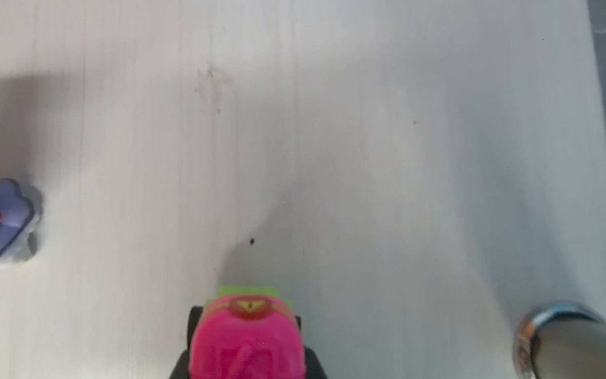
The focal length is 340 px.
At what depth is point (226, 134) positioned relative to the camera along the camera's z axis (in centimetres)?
11.9

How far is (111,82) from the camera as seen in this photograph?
0.381 ft

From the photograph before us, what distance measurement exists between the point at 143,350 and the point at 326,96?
0.103 m

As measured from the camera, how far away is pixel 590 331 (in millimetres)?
110

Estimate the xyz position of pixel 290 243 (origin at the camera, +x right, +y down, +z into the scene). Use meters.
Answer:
(-0.005, 0.017, 0.118)

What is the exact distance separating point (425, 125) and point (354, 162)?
1.04 inches

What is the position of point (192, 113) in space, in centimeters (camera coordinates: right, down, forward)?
(-4.0, -2.6, 11.8)

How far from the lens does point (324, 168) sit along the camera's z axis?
4.75 inches

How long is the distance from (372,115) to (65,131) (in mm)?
111

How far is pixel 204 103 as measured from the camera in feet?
0.389

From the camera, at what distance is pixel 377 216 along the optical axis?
4.77 inches

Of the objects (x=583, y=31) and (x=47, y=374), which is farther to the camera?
(x=583, y=31)

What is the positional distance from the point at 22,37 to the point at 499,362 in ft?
0.649

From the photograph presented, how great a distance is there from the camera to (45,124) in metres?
0.113

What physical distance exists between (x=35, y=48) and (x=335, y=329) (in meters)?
0.145

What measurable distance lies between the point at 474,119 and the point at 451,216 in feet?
0.105

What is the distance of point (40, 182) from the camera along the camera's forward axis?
11.2cm

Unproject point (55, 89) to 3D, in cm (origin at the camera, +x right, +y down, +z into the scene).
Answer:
(-9.3, -3.5, 11.4)

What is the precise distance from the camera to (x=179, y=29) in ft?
0.392
